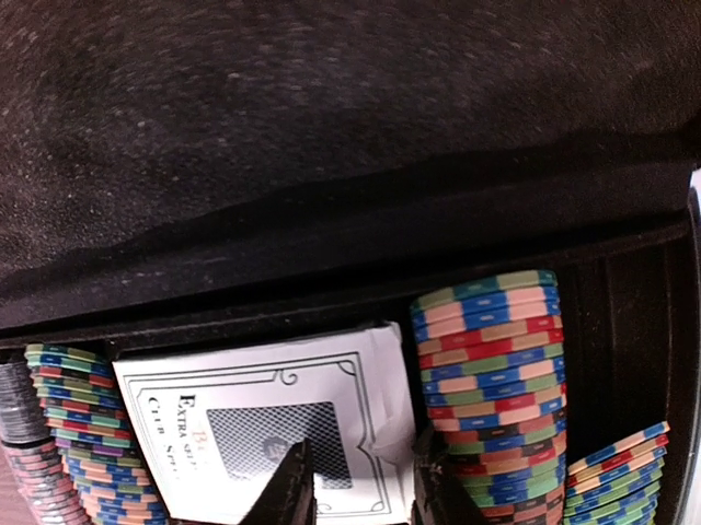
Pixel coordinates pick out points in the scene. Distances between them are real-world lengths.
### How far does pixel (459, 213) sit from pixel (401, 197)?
The Euclidean distance from pixel (401, 197) to pixel (459, 213) measures 13 millimetres.

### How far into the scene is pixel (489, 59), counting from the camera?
Measured from the camera, pixel (489, 59) is 58 millimetres away.

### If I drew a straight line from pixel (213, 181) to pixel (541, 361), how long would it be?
Going straight from pixel (213, 181) to pixel (541, 361) covers 86 millimetres.

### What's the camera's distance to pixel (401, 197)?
The photo places pixel (401, 197) at a depth of 79 millimetres.

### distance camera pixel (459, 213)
The estimated depth of pixel (459, 213) from the camera is 79 millimetres.

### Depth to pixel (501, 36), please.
In camera coordinates, pixel (501, 36) has a depth of 53 millimetres.

